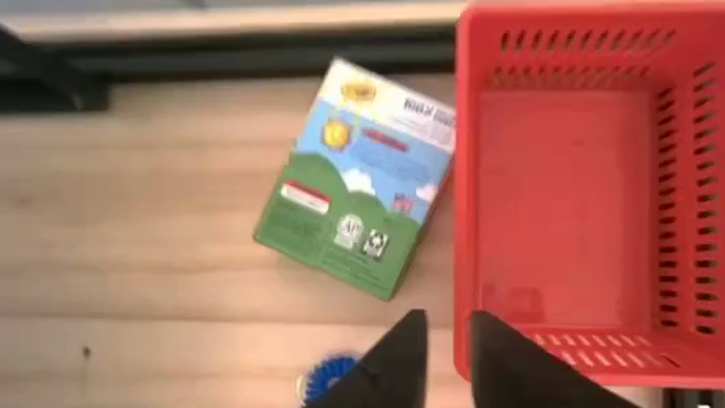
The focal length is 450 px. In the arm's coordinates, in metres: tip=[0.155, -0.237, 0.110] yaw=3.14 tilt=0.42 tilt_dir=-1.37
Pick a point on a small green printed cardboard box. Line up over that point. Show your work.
Small green printed cardboard box: at (348, 211)
Spot straight below the gripper: (454, 298)
Gap right in the picture ≈ -0.050 m
Gap up in the picture ≈ 0.042 m
Picture right, in the arm's axes = (cos(yaw), sin(yaw)) = (cos(3.14), sin(3.14)) = (-1.000, 0.002)
Picture up, in the arm's axes = (-sin(yaw), cos(yaw)) = (-0.002, -1.000)
Move = gap right * picture right + gap up * picture up = -0.050 * (-1.000, 0.002) + 0.042 * (-0.002, -1.000) = (0.050, -0.042) m
New position = tip + move = (0.155, -0.237) + (0.050, -0.042) = (0.205, -0.279) m
Distance to move = sqrt(0.050^2 + (-0.042)^2) = 0.065 m
Already lined up (within 0.02 m)? 0.065 >= 0.02, so no
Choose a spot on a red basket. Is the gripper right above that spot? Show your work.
Red basket: at (604, 88)
Spot straight below the gripper: (454, 298)
Gap right in the picture ≈ 0.072 m
Gap up in the picture ≈ 0.102 m
Picture right, in the arm's axes = (cos(yaw), sin(yaw)) = (cos(3.14), sin(3.14)) = (-1.000, 0.002)
Picture up, in the arm's axes = (-sin(yaw), cos(yaw)) = (-0.002, -1.000)
Move = gap right * picture right + gap up * picture up = 0.072 * (-1.000, 0.002) + 0.102 * (-0.002, -1.000) = (-0.072, -0.102) m
New position = tip + move = (0.155, -0.237) + (-0.072, -0.102) = (0.083, -0.339) m
Distance to move = sqrt((-0.072)^2 + (-0.102)^2) = 0.125 m
Lined up (within 0.02 m)? 0.125 >= 0.02, so no
